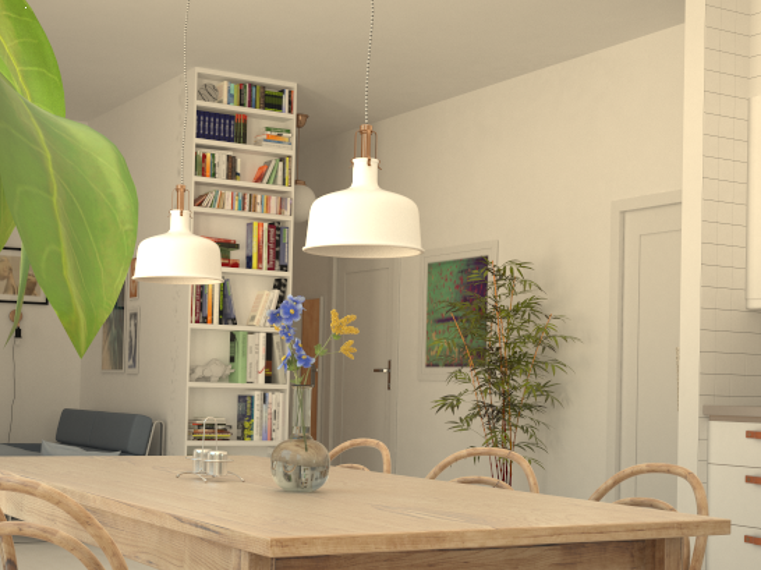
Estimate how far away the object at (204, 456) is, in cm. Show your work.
Edges: (206, 417), (206, 480)
Actual size ≈ 13.7 cm
Apparent size = 480 − 417 = 63 px
Focal length ≈ 1240 px
Depth = focal length × actual size / apparent size = 1240 × 13.7 / 63 = 269.7 cm
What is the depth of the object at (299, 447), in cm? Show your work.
Edges: (302, 297), (302, 491)
Actual size ≈ 38.7 cm
Apparent size = 491 − 297 = 194 px
Depth = focal length × actual size / apparent size = 1240 × 38.7 / 194 = 247.4 cm
